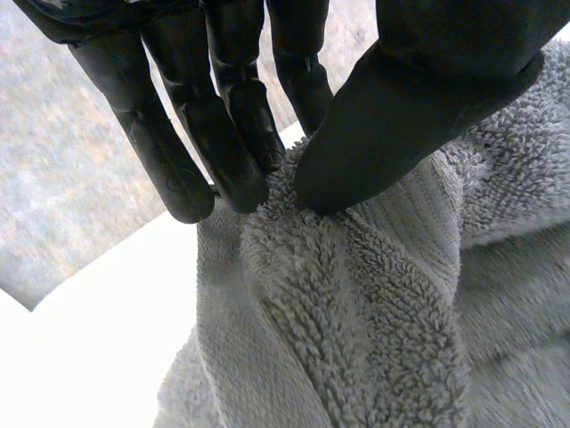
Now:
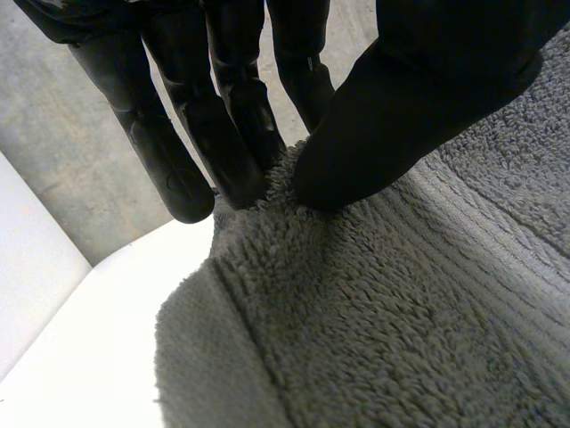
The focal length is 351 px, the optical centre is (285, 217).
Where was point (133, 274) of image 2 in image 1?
[77, 319]
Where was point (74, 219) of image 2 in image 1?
[2, 269]
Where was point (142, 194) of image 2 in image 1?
[71, 235]
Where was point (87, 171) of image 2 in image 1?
[9, 222]
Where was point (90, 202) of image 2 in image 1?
[17, 250]
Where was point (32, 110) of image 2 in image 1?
out of view
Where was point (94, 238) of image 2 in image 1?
[28, 283]
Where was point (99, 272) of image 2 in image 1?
[40, 317]
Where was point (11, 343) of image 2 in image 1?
out of view
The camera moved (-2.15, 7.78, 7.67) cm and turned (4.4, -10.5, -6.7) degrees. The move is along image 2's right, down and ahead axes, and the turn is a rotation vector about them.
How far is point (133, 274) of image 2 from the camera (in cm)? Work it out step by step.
Same point in image 1: (77, 319)
Lens distortion: small
Without the rotation = (77, 319) rotated by (-4.4, 10.5, 6.7) degrees = (142, 319)
Shift in y = 319 - 274 = 45 px
Pixels from centre = 319 - 217 = 102 px
Depth = (focal length * move down - pixels from centre * move ahead) / shift = (351 * 7.78 - 102 * 7.67) / 45 = (2730.78 - 782.34) / 45 = 1948.44 / 45 = 43.3 cm
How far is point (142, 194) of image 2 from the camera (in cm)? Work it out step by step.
Same point in image 1: (71, 235)
Lens distortion: small
Without the rotation = (71, 235) rotated by (-4.4, 10.5, 6.7) degrees = (148, 240)
Shift in y = 240 - 194 = 46 px
Pixels from centre = 240 - 217 = 23 px
Depth = (focal length * move down - pixels from centre * move ahead) / shift = (351 * 7.78 - 23 * 7.67) / 46 = (2730.78 - 176.41) / 46 = 2554.37 / 46 = 55.5 cm
